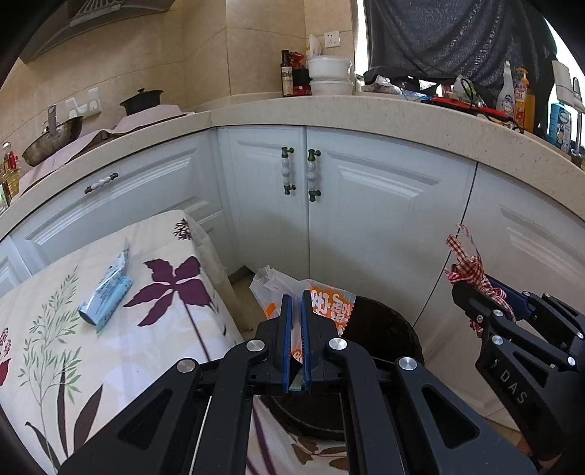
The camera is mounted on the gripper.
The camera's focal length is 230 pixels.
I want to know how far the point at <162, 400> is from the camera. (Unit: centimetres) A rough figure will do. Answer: 5
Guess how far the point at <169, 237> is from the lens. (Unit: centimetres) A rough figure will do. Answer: 31
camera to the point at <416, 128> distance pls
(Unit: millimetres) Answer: 254
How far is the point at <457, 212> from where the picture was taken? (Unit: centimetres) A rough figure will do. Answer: 29
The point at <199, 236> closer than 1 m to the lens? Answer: yes
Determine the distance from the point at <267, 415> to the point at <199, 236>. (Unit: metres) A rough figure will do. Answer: 0.42
